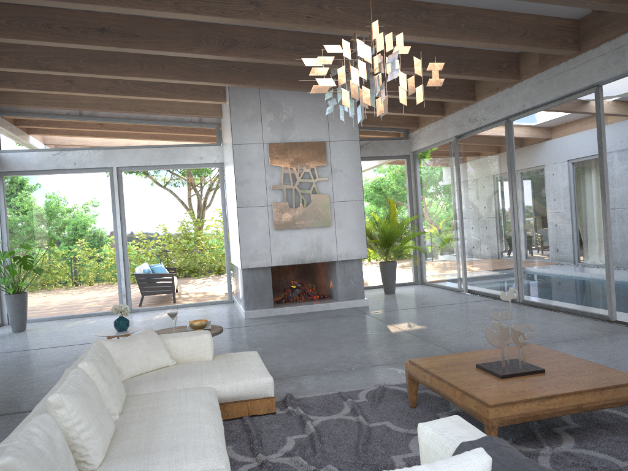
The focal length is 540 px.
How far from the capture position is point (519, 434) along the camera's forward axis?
3.25 meters

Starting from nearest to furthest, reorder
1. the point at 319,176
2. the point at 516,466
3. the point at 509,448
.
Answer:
the point at 516,466 < the point at 509,448 < the point at 319,176

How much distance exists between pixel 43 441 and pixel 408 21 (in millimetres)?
5269

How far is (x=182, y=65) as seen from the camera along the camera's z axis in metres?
7.56

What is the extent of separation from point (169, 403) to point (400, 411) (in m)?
1.56

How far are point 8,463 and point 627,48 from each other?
6.36 meters

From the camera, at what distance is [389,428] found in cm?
349

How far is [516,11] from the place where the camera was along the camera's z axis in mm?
6071

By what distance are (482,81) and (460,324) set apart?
3.90 meters

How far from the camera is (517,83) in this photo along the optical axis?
7488 millimetres

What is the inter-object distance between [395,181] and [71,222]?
6.26 meters

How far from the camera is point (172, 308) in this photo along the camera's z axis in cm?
1016

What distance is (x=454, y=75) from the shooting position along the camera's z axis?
7.21 m

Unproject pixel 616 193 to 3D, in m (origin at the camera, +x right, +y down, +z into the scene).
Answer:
(6.38, -0.89, 11.50)

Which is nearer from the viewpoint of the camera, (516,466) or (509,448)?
(516,466)

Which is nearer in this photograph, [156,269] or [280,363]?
[280,363]

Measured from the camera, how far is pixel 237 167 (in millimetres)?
8336

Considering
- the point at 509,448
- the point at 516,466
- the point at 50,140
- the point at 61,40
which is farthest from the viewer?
the point at 50,140

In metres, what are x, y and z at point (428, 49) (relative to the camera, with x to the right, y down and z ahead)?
(1.50, -2.44, 7.12)

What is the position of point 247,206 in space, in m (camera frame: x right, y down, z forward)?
(-1.02, -0.44, 8.37)

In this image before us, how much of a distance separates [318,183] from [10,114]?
222 inches

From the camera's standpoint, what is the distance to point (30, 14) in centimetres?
605
